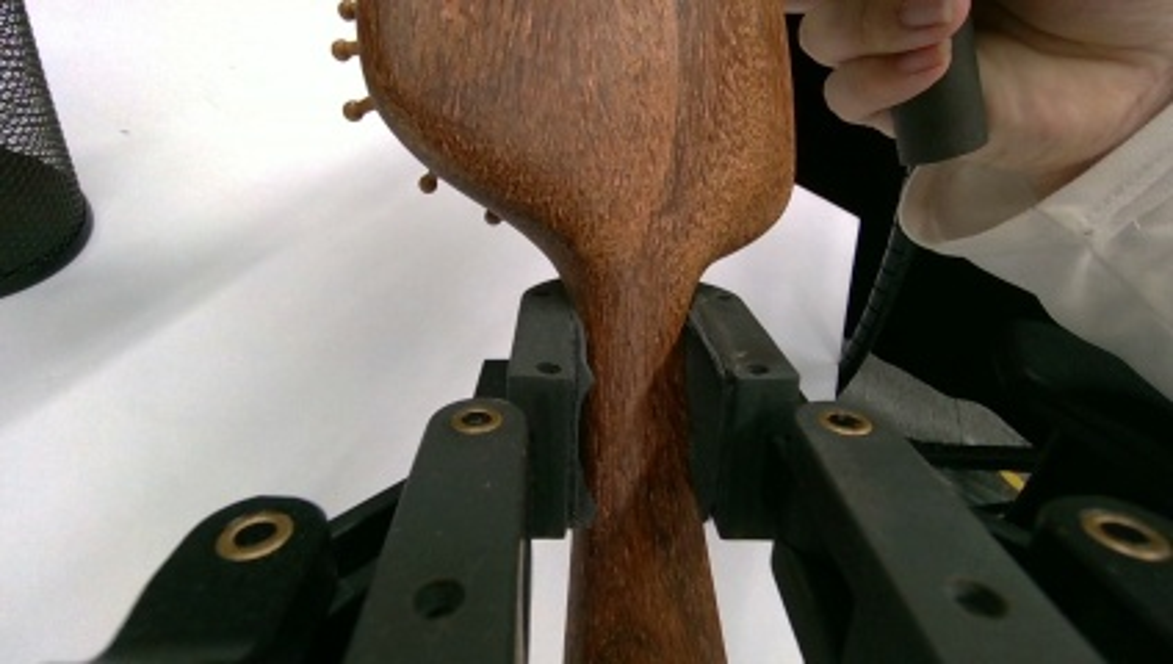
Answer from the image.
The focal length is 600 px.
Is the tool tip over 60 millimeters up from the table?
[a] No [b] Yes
b

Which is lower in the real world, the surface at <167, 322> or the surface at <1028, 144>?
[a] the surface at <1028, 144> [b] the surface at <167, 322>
b

